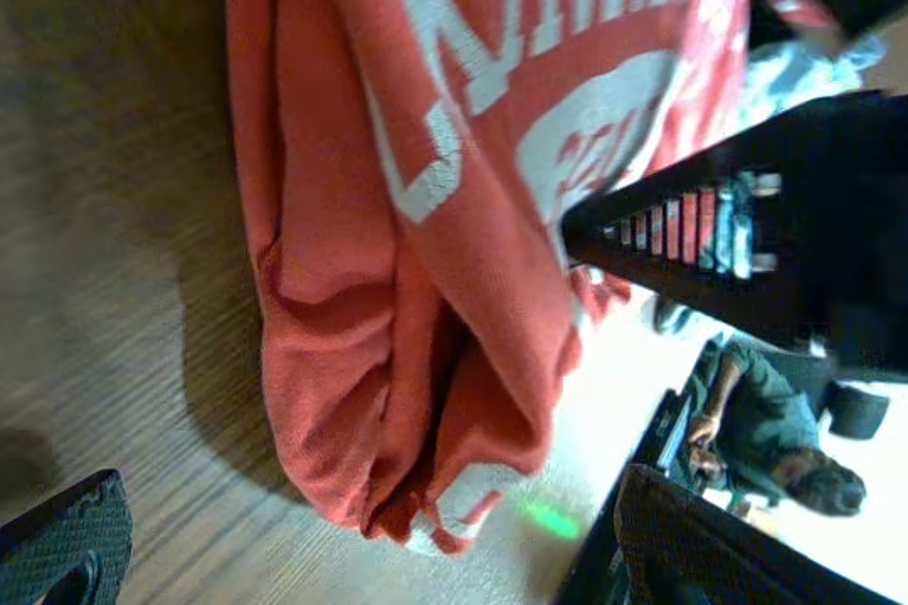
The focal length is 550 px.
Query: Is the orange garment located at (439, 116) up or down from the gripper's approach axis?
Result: You'd move up.
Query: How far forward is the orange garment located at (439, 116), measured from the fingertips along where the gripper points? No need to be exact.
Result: Roughly 3 cm ahead of the tips.
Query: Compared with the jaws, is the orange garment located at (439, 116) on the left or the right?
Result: Right, judging by the image.
